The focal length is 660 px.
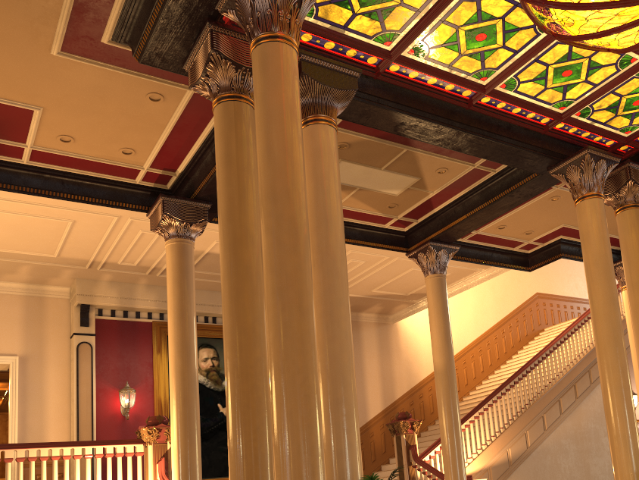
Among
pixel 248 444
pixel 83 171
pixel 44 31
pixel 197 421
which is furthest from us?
pixel 83 171

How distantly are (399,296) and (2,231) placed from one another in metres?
8.03

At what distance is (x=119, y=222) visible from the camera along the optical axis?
34.6 feet

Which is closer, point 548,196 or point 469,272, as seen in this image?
point 548,196

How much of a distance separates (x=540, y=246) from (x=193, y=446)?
24.7ft

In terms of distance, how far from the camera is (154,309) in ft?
43.7

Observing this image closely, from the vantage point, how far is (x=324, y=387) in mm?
5541

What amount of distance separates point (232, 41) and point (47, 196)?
3884 millimetres

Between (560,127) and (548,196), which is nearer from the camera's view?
(560,127)

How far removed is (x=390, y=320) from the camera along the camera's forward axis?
1650cm

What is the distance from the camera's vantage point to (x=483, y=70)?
7.28 metres

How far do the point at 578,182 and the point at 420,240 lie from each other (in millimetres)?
3166

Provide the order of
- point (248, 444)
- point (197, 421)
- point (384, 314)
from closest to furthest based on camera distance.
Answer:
point (248, 444) < point (197, 421) < point (384, 314)

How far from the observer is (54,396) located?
1223cm

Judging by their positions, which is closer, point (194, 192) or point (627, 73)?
point (627, 73)

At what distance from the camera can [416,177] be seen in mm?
9436

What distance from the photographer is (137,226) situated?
10.7 meters

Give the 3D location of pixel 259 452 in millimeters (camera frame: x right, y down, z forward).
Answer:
(-458, 1617, 4945)

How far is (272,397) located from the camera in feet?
14.6

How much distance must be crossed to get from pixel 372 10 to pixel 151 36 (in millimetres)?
1923

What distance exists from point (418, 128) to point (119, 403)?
8031mm

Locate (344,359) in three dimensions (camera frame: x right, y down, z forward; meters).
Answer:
(0.22, 1.01, 5.62)

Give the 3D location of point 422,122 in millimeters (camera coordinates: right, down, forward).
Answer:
(1127, -1268, 7586)
